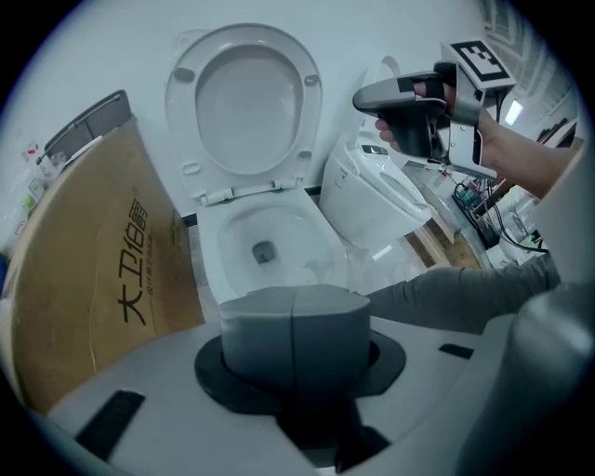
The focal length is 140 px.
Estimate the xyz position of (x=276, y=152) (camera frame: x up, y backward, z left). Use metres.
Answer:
(0.234, -0.340, 0.056)

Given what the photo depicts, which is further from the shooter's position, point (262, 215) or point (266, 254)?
point (266, 254)

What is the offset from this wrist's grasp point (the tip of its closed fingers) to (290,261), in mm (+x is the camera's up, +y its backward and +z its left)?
(-31, -402, 34)

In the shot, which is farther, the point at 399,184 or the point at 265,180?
the point at 399,184

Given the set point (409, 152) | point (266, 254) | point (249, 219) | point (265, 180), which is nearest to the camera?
point (409, 152)

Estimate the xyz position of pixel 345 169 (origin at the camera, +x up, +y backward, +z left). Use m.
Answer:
(0.356, -0.657, -0.245)

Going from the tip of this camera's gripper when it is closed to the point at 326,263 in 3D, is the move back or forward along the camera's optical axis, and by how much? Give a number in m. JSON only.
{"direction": "forward", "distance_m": 0.275}

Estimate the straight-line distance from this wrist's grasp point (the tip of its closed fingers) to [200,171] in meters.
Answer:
0.357

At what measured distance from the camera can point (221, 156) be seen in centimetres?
28.2

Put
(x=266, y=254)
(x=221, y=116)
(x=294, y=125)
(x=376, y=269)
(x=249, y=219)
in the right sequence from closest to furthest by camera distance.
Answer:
(x=221, y=116), (x=294, y=125), (x=249, y=219), (x=266, y=254), (x=376, y=269)

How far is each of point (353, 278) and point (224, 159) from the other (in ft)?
2.739

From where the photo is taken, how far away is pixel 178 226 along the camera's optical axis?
1.901 ft

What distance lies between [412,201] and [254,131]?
2.679ft

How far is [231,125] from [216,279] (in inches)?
13.47

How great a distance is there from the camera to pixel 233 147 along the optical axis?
11.12 inches

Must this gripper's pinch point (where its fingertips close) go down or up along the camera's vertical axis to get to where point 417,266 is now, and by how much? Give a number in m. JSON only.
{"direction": "down", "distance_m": 0.173}

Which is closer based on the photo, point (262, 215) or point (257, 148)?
point (257, 148)

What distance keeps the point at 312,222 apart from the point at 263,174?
205mm

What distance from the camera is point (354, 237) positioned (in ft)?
2.841

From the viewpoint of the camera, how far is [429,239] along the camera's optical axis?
98.5cm

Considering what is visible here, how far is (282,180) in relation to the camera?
0.418 m

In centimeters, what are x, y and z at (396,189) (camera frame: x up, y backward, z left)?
(27.8, -66.5, -55.1)

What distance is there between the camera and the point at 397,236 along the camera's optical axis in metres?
0.685

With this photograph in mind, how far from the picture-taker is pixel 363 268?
0.837 m

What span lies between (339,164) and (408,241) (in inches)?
37.41

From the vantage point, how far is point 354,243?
900mm

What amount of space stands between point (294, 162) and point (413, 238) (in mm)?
1214
